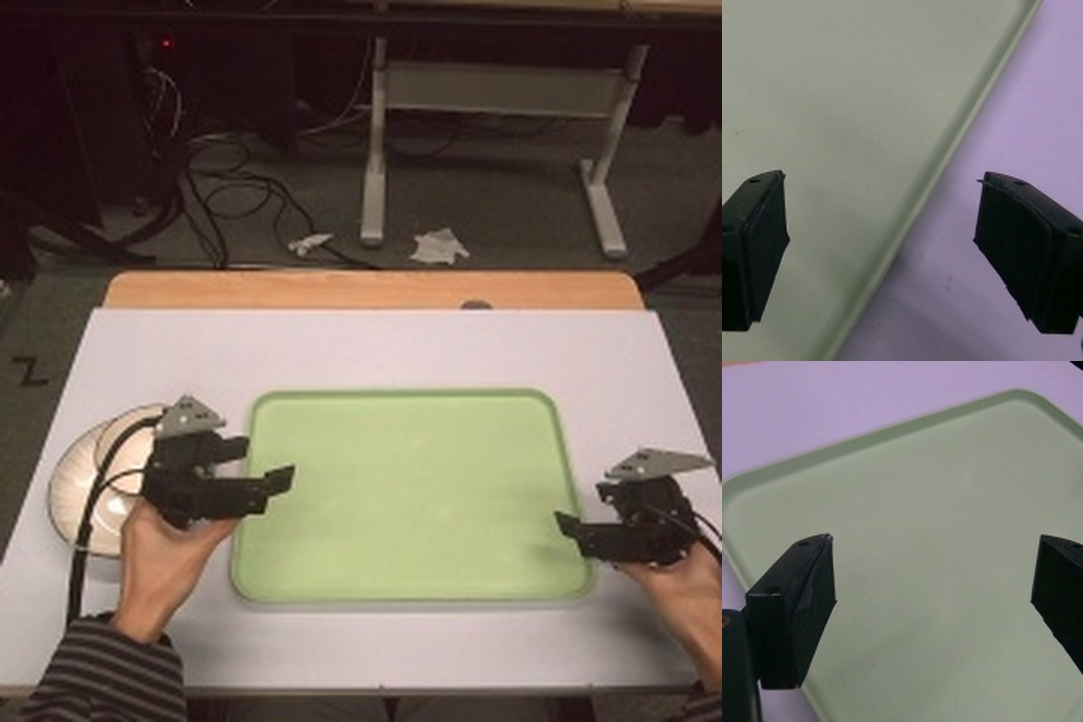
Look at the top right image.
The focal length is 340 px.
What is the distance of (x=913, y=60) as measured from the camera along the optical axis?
176 millimetres

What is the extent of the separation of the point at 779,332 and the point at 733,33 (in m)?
0.147

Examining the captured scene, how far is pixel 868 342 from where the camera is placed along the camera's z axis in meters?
0.125

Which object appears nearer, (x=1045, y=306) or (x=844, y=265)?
(x=1045, y=306)

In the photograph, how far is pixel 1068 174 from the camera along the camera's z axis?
0.538 ft

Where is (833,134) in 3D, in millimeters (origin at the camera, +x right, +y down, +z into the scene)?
(-32, -21, 155)

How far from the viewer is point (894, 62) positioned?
0.174 metres

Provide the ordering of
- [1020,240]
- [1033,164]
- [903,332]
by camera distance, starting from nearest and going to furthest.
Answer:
[1020,240] < [903,332] < [1033,164]

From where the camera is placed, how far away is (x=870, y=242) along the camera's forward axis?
0.457ft

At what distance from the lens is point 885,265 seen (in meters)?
0.129

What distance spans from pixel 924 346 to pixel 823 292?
0.139ft

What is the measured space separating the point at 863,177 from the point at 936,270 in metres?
0.049

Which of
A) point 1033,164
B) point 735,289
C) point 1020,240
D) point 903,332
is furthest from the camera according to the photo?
point 1033,164

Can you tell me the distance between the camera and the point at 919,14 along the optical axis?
188mm

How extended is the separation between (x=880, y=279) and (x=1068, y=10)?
0.180 meters

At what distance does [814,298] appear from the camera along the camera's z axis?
0.128m

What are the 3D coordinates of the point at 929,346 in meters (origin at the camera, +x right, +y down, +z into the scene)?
(0.010, 0.061, 0.128)

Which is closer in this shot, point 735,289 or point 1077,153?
point 735,289

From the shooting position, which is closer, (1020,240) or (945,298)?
(1020,240)

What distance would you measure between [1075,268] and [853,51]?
5.61 inches

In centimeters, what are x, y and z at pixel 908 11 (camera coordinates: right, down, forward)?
(0.3, -9.1, 18.8)

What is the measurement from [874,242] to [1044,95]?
111mm

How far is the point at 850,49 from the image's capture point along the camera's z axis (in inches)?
6.84
